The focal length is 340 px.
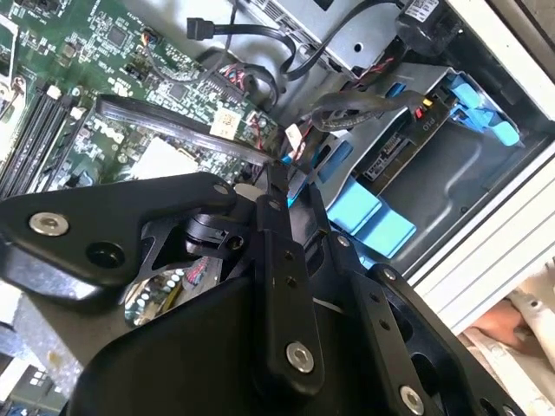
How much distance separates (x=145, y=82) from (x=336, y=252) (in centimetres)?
23.9

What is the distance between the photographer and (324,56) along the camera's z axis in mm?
228

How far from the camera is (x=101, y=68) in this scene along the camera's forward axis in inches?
10.68

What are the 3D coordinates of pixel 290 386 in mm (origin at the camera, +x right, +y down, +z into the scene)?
(2, 30, 58)

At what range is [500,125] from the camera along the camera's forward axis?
0.176 m

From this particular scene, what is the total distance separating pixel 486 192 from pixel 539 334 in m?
0.619

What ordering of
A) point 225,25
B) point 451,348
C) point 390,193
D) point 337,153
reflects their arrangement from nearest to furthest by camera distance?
point 451,348 → point 337,153 → point 225,25 → point 390,193

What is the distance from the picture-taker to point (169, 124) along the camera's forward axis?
6.05 inches

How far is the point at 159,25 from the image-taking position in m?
0.271

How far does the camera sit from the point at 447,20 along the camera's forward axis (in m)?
0.169

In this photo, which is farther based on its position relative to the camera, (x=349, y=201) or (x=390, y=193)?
(x=390, y=193)

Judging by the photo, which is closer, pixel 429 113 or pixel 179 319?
pixel 179 319

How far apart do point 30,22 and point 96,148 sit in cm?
10.1

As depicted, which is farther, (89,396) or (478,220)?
(478,220)

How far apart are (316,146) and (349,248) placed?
0.351 feet

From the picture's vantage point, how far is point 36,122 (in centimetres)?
27.2

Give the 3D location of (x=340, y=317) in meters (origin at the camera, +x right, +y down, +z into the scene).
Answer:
(0.017, 0.029, 0.088)

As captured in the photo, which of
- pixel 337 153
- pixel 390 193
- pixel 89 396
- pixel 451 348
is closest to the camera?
pixel 89 396

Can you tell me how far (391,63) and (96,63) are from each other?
0.732 ft

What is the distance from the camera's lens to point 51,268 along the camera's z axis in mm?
60

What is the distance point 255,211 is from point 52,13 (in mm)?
258

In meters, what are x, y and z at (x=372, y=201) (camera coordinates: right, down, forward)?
(0.054, -0.003, 0.193)

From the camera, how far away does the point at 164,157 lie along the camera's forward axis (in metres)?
0.300
